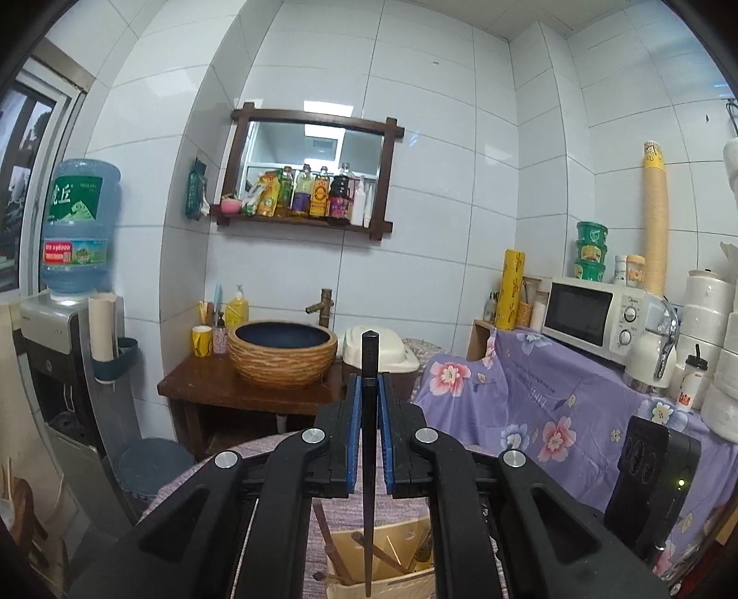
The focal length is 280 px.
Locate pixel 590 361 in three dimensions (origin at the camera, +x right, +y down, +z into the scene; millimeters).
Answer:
(721, 171, 709)

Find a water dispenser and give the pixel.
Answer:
(76, 231)

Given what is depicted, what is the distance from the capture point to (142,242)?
0.65 m

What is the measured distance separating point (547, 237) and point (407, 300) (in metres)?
0.74

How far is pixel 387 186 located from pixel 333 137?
340mm

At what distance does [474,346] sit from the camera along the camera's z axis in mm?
1356

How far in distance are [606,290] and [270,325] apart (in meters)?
1.24

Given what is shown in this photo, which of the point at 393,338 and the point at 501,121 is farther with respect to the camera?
the point at 501,121

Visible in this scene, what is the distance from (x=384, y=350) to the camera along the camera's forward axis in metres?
0.79

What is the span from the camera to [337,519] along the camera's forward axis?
377 millimetres

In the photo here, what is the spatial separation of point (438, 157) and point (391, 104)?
35.2cm

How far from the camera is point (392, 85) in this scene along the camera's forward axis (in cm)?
107.5

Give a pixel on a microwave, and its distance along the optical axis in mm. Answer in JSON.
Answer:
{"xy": [595, 314], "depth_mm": 750}

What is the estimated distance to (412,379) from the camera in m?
0.83

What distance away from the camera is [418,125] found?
1.14 meters

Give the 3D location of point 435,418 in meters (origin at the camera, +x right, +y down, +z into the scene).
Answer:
(0.204, 0.339, 0.821)

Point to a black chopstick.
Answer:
(368, 461)

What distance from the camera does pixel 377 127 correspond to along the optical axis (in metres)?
1.07

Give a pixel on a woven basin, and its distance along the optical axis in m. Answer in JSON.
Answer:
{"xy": [282, 353], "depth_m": 0.775}

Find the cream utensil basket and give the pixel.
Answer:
(392, 572)

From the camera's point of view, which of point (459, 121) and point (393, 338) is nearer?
point (393, 338)

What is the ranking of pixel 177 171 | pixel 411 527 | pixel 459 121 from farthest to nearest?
pixel 459 121 → pixel 177 171 → pixel 411 527
